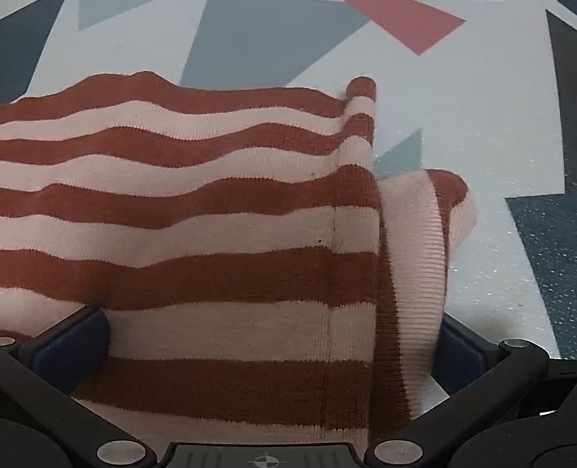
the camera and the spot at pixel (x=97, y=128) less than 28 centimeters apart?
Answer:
Yes.
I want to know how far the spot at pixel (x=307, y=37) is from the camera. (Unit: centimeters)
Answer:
The depth is 24.3 centimeters.
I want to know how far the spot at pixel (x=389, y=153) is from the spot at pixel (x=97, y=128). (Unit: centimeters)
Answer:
Best guess: 13.2 centimeters.
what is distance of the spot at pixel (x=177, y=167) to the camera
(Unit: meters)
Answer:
Around 0.178 meters.
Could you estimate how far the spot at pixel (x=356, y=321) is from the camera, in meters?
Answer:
It's about 0.123 meters away.
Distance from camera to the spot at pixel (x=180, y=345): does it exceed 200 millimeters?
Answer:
No.
